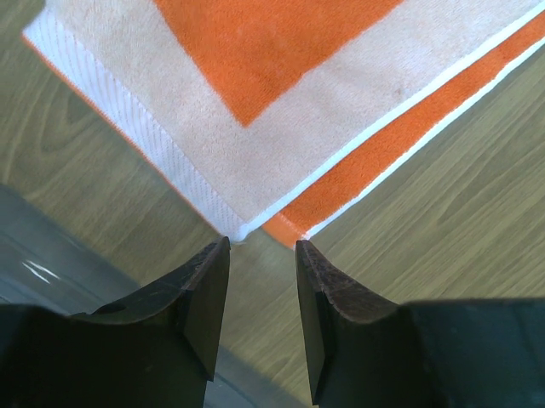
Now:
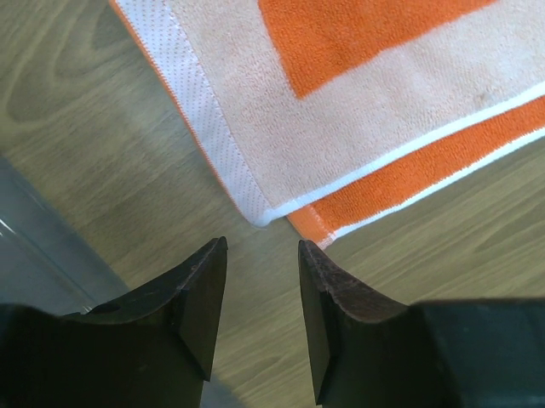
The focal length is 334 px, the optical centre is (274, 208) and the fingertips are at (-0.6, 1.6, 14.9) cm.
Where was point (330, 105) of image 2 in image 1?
[272, 127]
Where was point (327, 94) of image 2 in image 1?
[267, 118]
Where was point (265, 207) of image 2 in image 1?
[239, 223]
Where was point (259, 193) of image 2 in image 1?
[231, 212]
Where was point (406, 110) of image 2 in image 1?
[338, 116]
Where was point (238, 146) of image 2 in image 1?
[203, 177]
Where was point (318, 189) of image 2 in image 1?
[281, 198]
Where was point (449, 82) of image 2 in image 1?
[367, 85]
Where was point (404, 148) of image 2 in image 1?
[347, 147]
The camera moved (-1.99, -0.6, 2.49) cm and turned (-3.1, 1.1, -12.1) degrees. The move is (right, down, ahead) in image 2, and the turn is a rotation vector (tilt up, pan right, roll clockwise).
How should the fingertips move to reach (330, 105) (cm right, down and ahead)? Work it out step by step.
Same point in image 1: (272, 127)
Lens distortion: small
With the camera's turn undone = (272, 127) rotated by (3.1, -1.1, 12.1) degrees = (285, 108)
Disparity in x = 285 - 330 = -45 px
Pixels from centre = 285 - 274 = 11 px
Depth = (focal length * move right - pixels from centre * move ahead) / disparity = (334 * (-1.99) - 11 * 2.49) / (-45) = (-664.66 - 27.39) / (-45) = -692.05 / (-45) = 15.4 cm
Right of the camera = (x - centre x) * depth / focal length = (330 - 274) * 15.4 / 334 = 2.6 cm
Down from the camera = (y - centre y) * depth / focal length = (105 - 208) * 15.4 / 334 = -4.7 cm
Offset = (right, down, depth) - fingertips = (2.6, -4.7, 15.4) - (-0.6, 1.6, 14.9) = (3.2, -6.3, 0.5) cm
Would closing now pinch that exact spot? no
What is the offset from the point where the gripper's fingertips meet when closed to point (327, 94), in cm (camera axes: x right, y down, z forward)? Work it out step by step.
Same point in image 1: (267, 118)
Lens distortion: small
With the camera's turn undone = (267, 118) rotated by (3.1, -1.1, 12.1) degrees = (282, 98)
Disparity in x = 282 - 327 = -45 px
Pixels from centre = 282 - 274 = 8 px
Depth = (focal length * move right - pixels from centre * move ahead) / disparity = (334 * (-1.99) - 8 * 2.49) / (-45) = (-664.66 - 19.92) / (-45) = -684.58 / (-45) = 15.2 cm
Right of the camera = (x - centre x) * depth / focal length = (327 - 274) * 15.2 / 334 = 2.4 cm
Down from the camera = (y - centre y) * depth / focal length = (94 - 208) * 15.2 / 334 = -5.2 cm
Offset = (right, down, depth) - fingertips = (2.4, -5.2, 15.2) - (-0.6, 1.6, 14.9) = (3.0, -6.8, 0.3) cm
Would closing now pinch that exact spot? no
